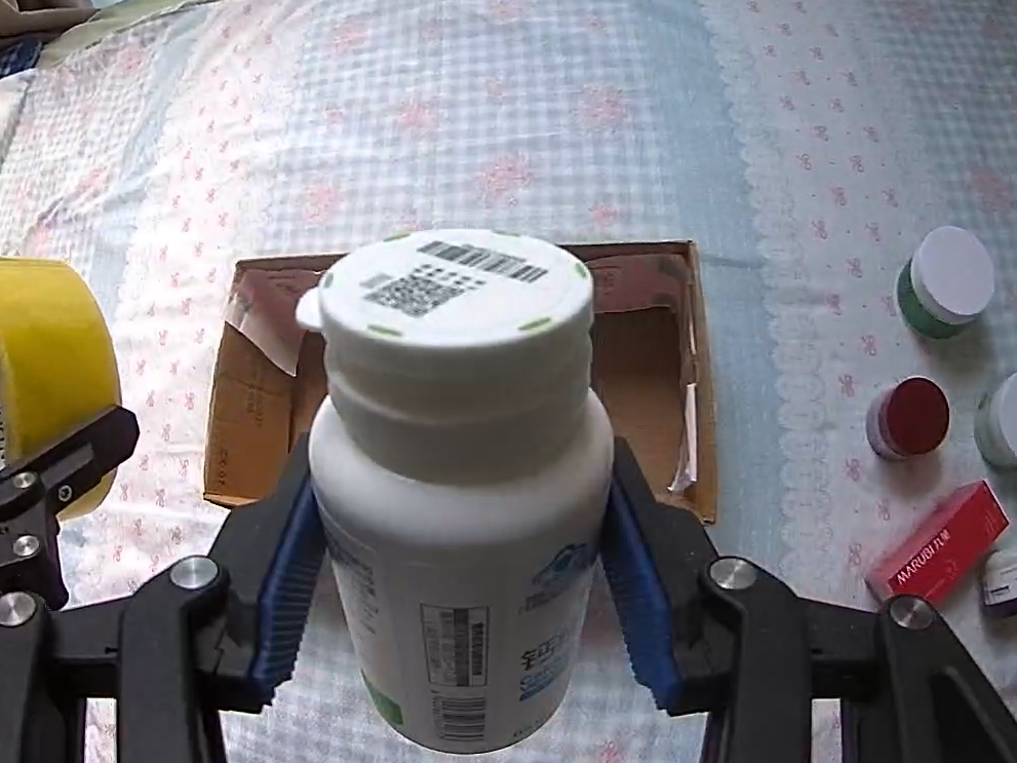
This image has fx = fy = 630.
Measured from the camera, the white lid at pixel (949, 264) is 34.3 centimetres away.
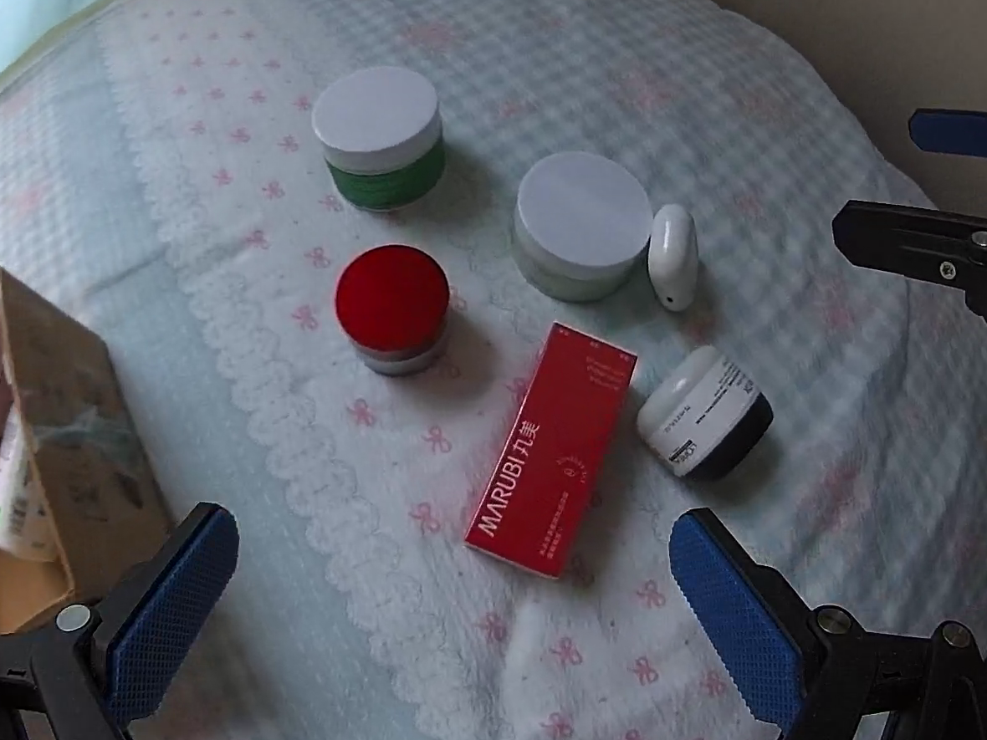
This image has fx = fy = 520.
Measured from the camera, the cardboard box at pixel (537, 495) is 19.9 centimetres away.
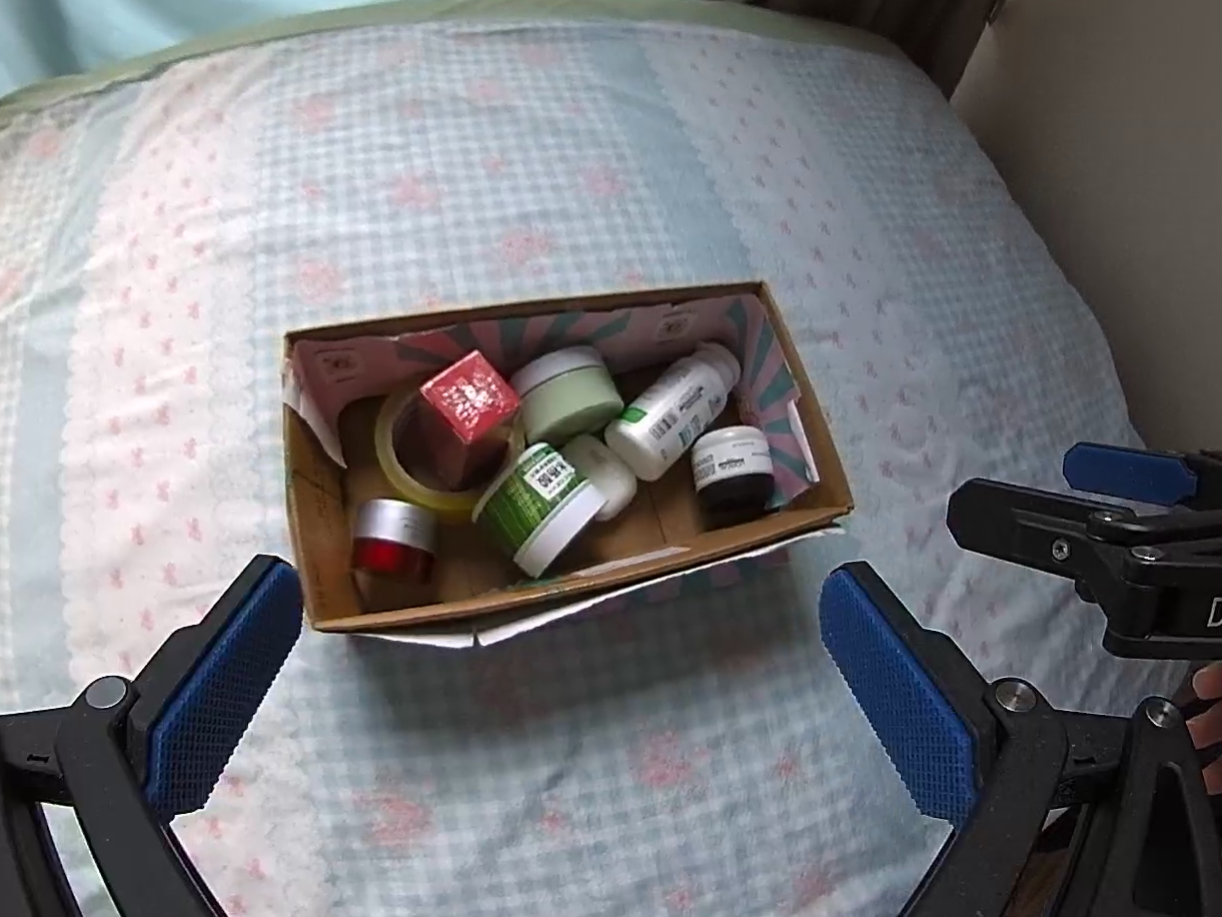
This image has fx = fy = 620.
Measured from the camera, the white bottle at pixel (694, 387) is 41.5 centimetres away.
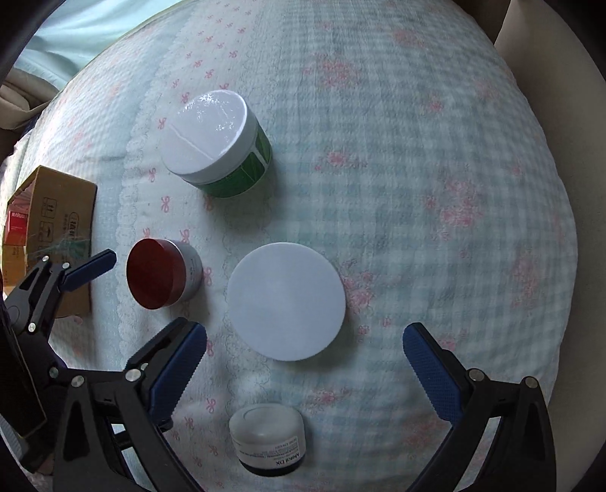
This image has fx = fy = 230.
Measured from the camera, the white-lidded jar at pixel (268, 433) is 12.0 centimetres away.
